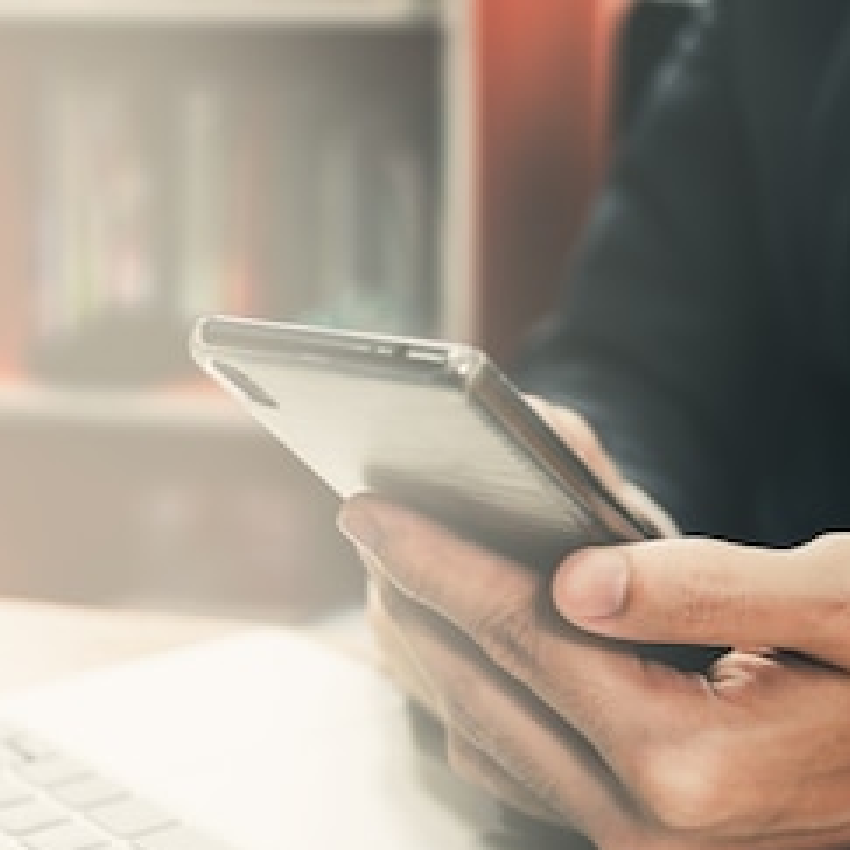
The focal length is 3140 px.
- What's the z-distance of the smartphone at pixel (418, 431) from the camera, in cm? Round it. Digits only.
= 71
